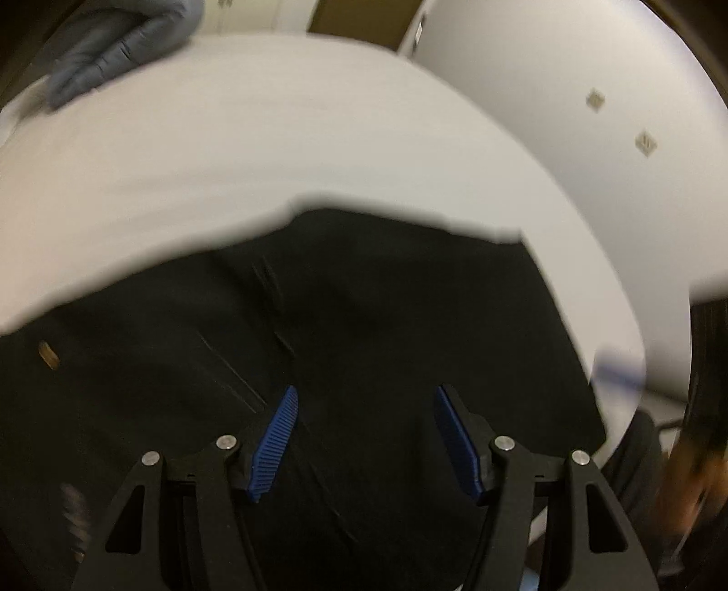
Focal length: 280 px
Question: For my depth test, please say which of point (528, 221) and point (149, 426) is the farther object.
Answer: point (528, 221)

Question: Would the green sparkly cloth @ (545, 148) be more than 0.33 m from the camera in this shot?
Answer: no green sparkly cloth in this image

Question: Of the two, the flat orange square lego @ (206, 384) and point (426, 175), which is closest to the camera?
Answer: no flat orange square lego in this image

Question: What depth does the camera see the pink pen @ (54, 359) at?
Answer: pink pen not visible

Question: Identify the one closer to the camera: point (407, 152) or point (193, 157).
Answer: point (193, 157)

